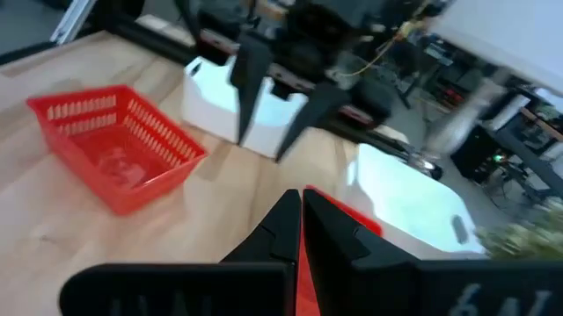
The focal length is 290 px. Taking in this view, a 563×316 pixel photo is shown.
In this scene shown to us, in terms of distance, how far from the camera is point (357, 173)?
0.404 metres

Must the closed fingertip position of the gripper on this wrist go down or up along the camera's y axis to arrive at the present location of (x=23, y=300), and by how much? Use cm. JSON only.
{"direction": "down", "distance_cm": 8.6}

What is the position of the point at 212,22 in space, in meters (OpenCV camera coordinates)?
(-0.054, -0.109, 0.231)

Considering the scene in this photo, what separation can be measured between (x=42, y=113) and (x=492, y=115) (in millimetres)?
4094

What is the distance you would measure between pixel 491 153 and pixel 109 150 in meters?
3.358

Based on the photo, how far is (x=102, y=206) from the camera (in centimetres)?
28.5

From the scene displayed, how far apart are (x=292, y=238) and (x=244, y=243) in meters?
0.011

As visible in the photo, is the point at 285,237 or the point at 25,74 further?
the point at 25,74

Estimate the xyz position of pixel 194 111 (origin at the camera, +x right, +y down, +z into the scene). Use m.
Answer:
(-0.126, -0.068, 0.429)

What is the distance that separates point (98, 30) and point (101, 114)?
0.299 metres

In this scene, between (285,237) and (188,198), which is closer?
(285,237)

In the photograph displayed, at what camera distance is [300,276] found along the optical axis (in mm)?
315

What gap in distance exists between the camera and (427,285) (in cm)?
3.6

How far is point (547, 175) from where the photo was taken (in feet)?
8.417

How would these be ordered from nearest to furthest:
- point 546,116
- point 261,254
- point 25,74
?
point 261,254, point 25,74, point 546,116

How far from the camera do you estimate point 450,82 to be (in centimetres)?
376.0

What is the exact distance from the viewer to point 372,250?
0.203 ft

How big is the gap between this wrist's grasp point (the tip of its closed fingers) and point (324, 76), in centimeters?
14.8

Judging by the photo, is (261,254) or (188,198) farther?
(188,198)

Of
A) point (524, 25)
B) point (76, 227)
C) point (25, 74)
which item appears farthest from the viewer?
point (25, 74)

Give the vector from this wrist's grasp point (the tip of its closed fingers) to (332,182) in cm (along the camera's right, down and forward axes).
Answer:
(7.9, 2.4, 38.0)

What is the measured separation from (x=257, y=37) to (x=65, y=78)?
339 millimetres

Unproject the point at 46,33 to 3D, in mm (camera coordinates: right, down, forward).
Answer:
(-378, -200, 460)

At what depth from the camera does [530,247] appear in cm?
23.8

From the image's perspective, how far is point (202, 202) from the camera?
34.2 centimetres

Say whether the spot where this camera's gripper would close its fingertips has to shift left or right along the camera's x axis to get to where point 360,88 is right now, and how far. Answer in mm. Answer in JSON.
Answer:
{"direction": "right", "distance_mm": 56}

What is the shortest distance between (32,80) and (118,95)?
0.131 m
